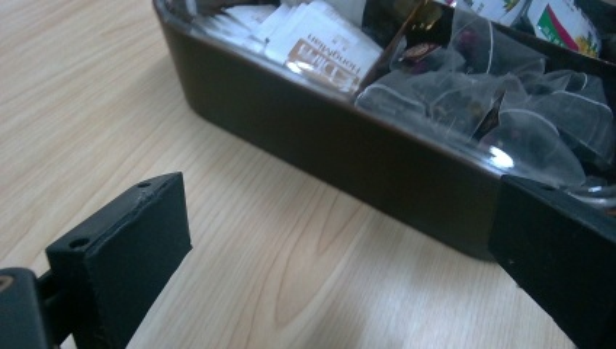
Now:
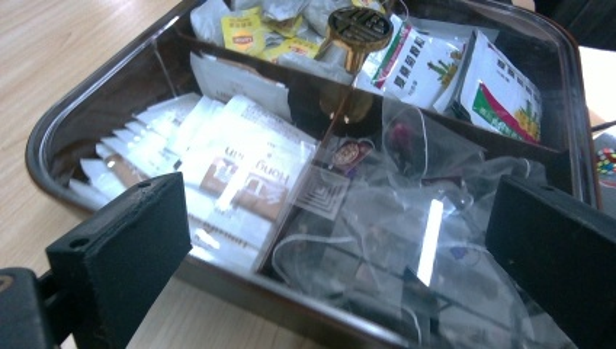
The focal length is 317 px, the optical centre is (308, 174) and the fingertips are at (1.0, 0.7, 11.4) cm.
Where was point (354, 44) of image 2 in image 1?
out of view
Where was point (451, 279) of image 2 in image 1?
[508, 144]
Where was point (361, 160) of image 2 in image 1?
[430, 53]
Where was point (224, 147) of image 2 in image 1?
[307, 34]
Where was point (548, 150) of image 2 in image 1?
[609, 64]
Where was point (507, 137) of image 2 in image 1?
[569, 50]
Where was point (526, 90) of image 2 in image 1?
[589, 24]
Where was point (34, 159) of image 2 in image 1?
[158, 3]
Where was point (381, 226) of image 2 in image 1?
[447, 98]
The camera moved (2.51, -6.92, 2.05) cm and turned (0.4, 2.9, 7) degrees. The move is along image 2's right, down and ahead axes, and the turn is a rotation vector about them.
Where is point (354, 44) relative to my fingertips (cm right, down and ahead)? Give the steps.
Same point in image 1: out of view, so can't triangulate
Depth: about 14.6 cm
Right of the camera = (x - centre x) * depth / focal length = (354 - 308) * 14.6 / 317 = 2.1 cm
Down from the camera = (y - centre y) * depth / focal length = (44 - 174) * 14.6 / 317 = -6.0 cm
Offset = (right, down, depth) - fingertips = (2.1, -6.0, 14.6) - (1.0, 0.7, 11.4) = (1.1, -6.7, 3.2) cm
Between the fingers? no
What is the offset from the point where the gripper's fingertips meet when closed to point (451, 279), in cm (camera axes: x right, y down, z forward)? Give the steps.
Same point in image 1: (508, 144)
Lens distortion: small
Corrected for the turn = (508, 144) rotated by (-0.4, -2.9, -7) degrees = (481, 125)
Parallax in y = 125 - 279 = -154 px
Pixels from centre = 125 - 174 = -49 px
Depth = (focal length * move down - pixels from centre * move ahead) / parallax = (317 * (-6.92) - (-49) * 2.05) / (-154) = (-2193.64 - (-100.45)) / (-154) = -2093.19 / (-154) = 13.6 cm
Right of the camera = (x - centre x) * depth / focal length = (451 - 308) * 13.6 / 317 = 6.1 cm
Down from the camera = (y - centre y) * depth / focal length = (279 - 174) * 13.6 / 317 = 4.5 cm
Offset = (right, down, depth) - fingertips = (6.1, 4.5, 13.6) - (1.0, 0.7, 11.4) = (5.1, 3.8, 2.2) cm
Between the fingers? no
